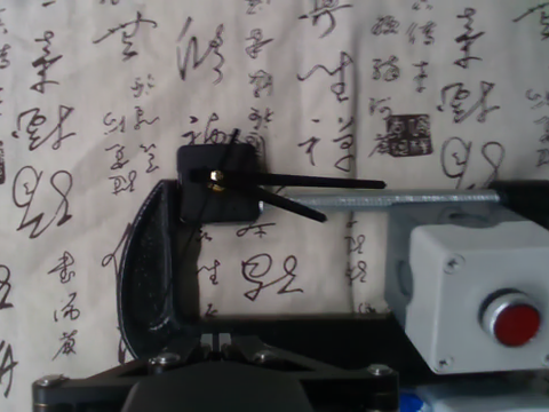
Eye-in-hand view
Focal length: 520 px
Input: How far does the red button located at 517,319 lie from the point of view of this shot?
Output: Depth: 10.4 inches.
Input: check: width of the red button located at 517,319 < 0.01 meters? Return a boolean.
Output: False
